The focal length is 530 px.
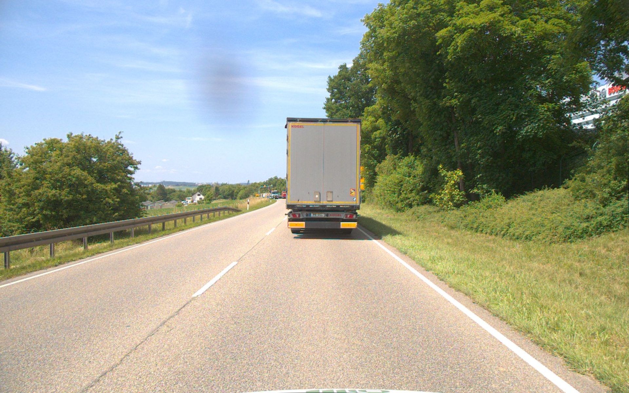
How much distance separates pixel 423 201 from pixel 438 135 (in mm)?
6352

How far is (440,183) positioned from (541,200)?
10285 mm

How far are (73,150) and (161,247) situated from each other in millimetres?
7409

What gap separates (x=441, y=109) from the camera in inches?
1125

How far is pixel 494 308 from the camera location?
23.4ft

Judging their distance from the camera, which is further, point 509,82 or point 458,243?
point 509,82

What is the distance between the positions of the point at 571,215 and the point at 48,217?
57.4 feet

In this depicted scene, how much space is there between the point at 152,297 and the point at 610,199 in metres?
13.8

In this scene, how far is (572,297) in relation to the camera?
8256mm

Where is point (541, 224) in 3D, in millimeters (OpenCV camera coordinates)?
(7040, 946, 16764)

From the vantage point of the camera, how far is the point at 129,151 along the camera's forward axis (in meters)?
22.7

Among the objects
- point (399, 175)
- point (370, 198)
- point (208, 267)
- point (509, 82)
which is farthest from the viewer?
point (370, 198)

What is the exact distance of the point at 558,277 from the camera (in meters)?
10.2

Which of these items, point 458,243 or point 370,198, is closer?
point 458,243

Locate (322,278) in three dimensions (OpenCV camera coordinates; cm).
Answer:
(5, 149, 970)

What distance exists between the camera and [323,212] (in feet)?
68.5

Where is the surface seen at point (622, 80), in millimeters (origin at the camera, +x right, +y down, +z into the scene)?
(9265, -3291, 16157)

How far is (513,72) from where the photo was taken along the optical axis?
25877 millimetres

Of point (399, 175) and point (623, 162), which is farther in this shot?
point (399, 175)

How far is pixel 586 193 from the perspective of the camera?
665 inches

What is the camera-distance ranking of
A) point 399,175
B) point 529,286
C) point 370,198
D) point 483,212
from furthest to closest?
point 370,198 → point 399,175 → point 483,212 → point 529,286

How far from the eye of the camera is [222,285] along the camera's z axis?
8956 mm

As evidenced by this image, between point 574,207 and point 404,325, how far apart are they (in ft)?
41.0
